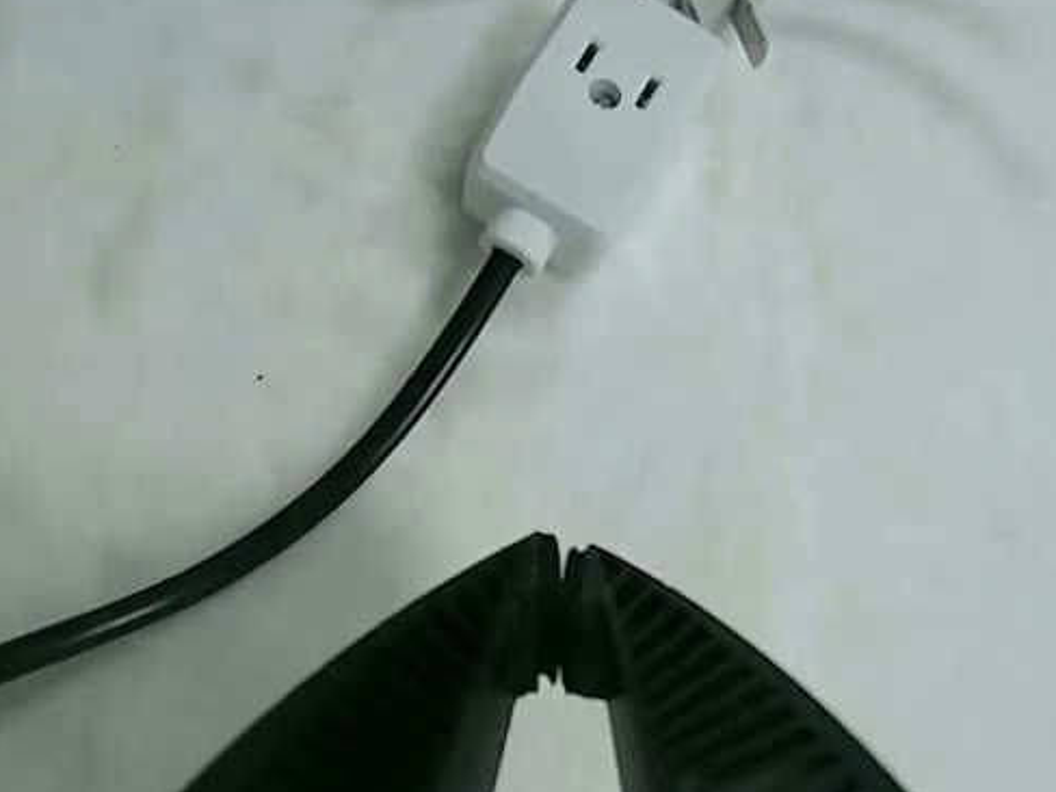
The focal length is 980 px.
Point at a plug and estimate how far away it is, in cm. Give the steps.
Position in the image: (587, 135)
Edge pixels: (517, 89), (659, 176)
Size in the image = sqrt((659 - 517)**2 + (176 - 89)**2) = 167 px
Physical size ~ 2.7 cm
Distance = focal length * physical size / size in the image = 980 * 2.7 / 167 = 15.8 cm
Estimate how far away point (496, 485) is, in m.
0.16
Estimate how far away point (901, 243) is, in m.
0.20
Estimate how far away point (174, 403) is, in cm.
15.3
